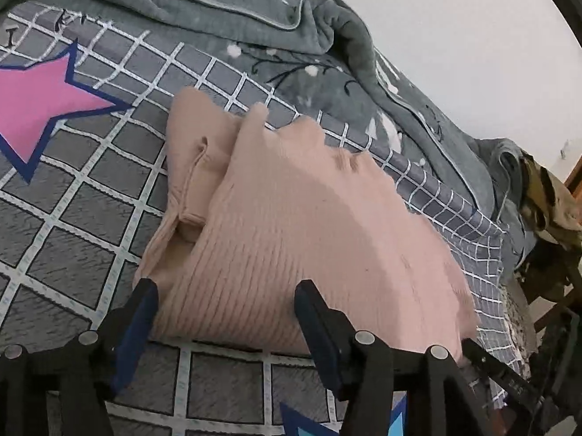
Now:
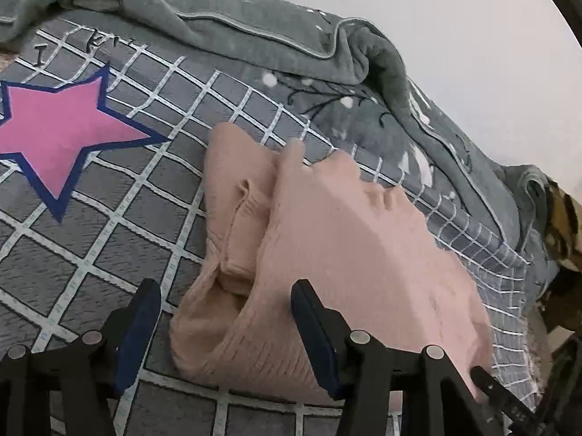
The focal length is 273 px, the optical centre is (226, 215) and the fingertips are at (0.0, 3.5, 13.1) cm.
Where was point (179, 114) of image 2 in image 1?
[144, 84]
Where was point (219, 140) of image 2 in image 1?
[181, 105]
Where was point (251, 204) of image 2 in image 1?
[209, 159]
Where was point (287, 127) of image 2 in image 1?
[251, 94]
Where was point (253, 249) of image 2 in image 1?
[211, 198]
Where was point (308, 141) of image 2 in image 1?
[272, 108]
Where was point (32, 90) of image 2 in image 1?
[3, 70]
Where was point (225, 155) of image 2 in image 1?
[186, 118]
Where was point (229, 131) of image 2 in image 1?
[190, 97]
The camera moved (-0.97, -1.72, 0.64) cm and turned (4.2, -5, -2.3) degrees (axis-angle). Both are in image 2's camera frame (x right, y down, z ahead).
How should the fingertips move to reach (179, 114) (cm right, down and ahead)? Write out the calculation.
Same point in image 1: (144, 84)
Lens distortion: too large to triangulate
Depth by eye ≈ 26.0 cm
Right of the camera ≈ -4.7 cm
Down from the camera ≈ -10.3 cm
Offset = (right, down, depth) - fingertips = (-4.7, -10.3, 26.0) - (0.0, 3.5, 13.1) = (-4.7, -13.8, 12.9) cm
Is that point where the fingertips would close? no
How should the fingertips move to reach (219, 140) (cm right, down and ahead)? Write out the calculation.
Same point in image 1: (181, 105)
Lens distortion: too large to triangulate
Depth by eye ≈ 20.2 cm
Right of the camera ≈ -0.5 cm
Down from the camera ≈ -5.7 cm
Offset = (right, down, depth) - fingertips = (-0.5, -5.7, 20.2) - (0.0, 3.5, 13.1) = (-0.5, -9.2, 7.1) cm
Is that point where the fingertips would close? no
